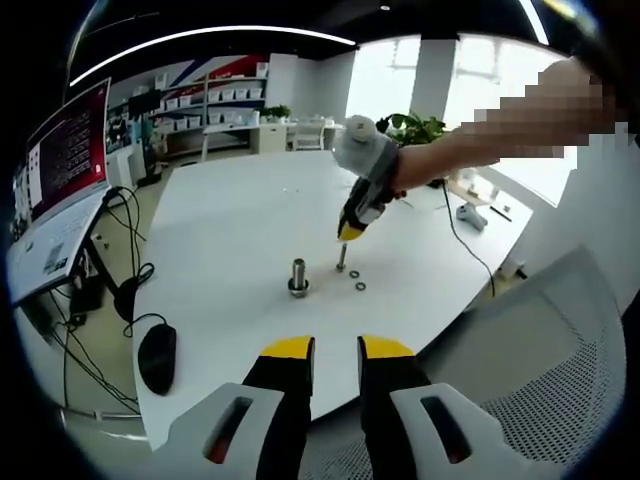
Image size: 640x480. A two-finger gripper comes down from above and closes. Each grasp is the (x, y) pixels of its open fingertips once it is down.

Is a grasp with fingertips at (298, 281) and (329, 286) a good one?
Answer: No

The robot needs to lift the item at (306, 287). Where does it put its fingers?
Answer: [[279, 275], [318, 278]]

